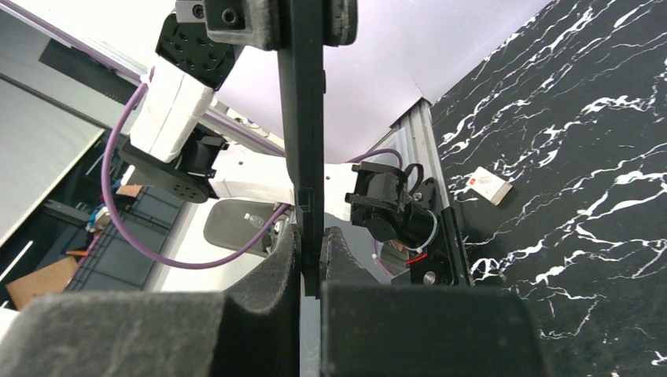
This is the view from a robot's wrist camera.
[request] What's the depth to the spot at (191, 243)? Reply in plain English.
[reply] From where the picture was taken, the spot at (191, 243) is about 2.177 metres away.
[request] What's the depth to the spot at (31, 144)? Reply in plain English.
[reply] From where the picture was taken, the spot at (31, 144) is about 2.339 metres away.
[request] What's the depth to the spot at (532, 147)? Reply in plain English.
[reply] From where the picture was taken, the spot at (532, 147) is about 0.428 metres away.
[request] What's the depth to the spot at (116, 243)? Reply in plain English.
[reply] From where the picture was taken, the spot at (116, 243) is about 2.148 metres away.
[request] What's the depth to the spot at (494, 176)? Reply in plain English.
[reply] From where the picture was taken, the spot at (494, 176) is about 0.437 metres away.
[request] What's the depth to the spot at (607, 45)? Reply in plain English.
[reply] From where the picture was taken, the spot at (607, 45) is about 0.409 metres away.
